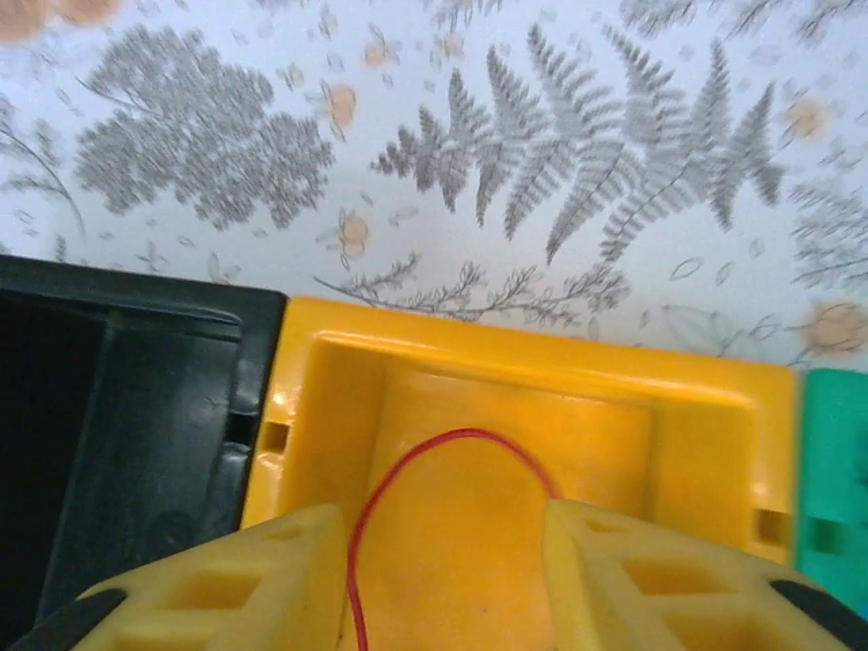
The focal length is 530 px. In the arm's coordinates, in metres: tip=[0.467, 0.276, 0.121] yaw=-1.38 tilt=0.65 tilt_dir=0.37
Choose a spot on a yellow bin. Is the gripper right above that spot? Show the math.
Yellow bin: pixel (678, 448)
Going straight down, the gripper lands at: (478, 477)
Error right in the picture ≈ 0.062 m
Error up in the picture ≈ 0.009 m
Picture right, in the arm's axes = (cos(yaw), sin(yaw)) = (cos(-1.38), sin(-1.38)) = (0.190, -0.982)
Picture up, in the arm's axes = (-sin(yaw), cos(yaw)) = (0.982, 0.190)
Move = error right × picture right + error up × picture up = 0.062 × (0.190, -0.982) + 0.009 × (0.982, 0.190) = (0.021, -0.059) m
Target = tip + move = (0.467, 0.276) + (0.021, -0.059) = (0.488, 0.217) m
Distance to move = √(0.021² + (-0.059)²) = 0.063 m
Lined up (within 0.02 m)? 0.063 ≥ 0.02, so no
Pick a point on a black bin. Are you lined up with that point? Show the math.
Black bin: pixel (149, 393)
Going straight down, the gripper lands at: (478, 477)
Error right in the picture ≈ -0.132 m
Error up in the picture ≈ 0.032 m
Picture right, in the arm's axes = (cos(yaw), sin(yaw)) = (cos(-1.38), sin(-1.38)) = (0.190, -0.982)
Picture up, in the arm's axes = (-sin(yaw), cos(yaw)) = (0.982, 0.190)
Move = error right × picture right + error up × picture up = -0.132 × (0.190, -0.982) + 0.032 × (0.982, 0.190) = (0.006, 0.136) m
Target = tip + move = (0.467, 0.276) + (0.006, 0.136) = (0.473, 0.412) m
Distance to move = √(0.006² + 0.136²) = 0.136 m
Lined up (within 0.02 m)? 0.136 ≥ 0.02, so no
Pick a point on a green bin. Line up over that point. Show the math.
Green bin: pixel (830, 475)
Going straight down, the gripper lands at: (478, 477)
Error right in the picture ≈ 0.078 m
Error up in the picture ≈ 0.005 m
Picture right, in the arm's axes = (cos(yaw), sin(yaw)) = (cos(-1.38), sin(-1.38)) = (0.190, -0.982)
Picture up, in the arm's axes = (-sin(yaw), cos(yaw)) = (0.982, 0.190)
Move = error right × picture right + error up × picture up = 0.078 × (0.190, -0.982) + 0.005 × (0.982, 0.190) = (0.020, -0.076) m
Target = tip + move = (0.467, 0.276) + (0.020, -0.076) = (0.487, 0.200) m
Distance to move = √(0.020² + (-0.076)²) = 0.079 m
Lined up already (within 0.02 m)? 0.079 ≥ 0.02, so no
